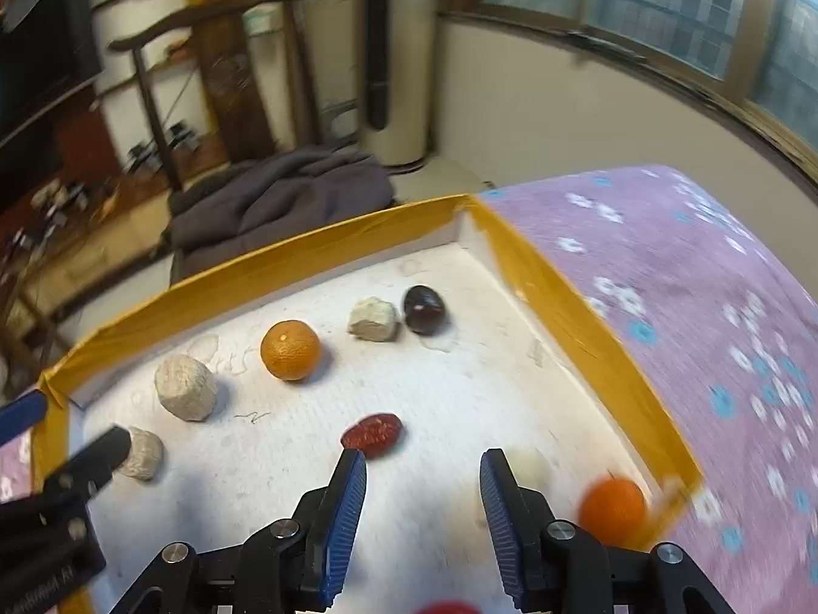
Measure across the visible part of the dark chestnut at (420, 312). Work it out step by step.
Physical span ≈ 2.5 cm
Opposite edges: (403, 321), (444, 301)
Apparent span = sqrt((444 - 403)^2 + (321 - 301)^2) = 46 px
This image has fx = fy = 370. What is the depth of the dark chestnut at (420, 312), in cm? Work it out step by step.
Distance = focal length * physical span / apparent span = 370 * 2.5 / 46 = 20.1 cm
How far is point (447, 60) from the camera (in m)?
1.359
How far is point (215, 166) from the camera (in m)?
1.184
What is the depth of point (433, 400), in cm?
19.7
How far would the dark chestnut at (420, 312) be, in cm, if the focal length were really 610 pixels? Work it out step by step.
Distance = focal length * physical span / apparent span = 610 * 2.5 / 46 = 33.2 cm
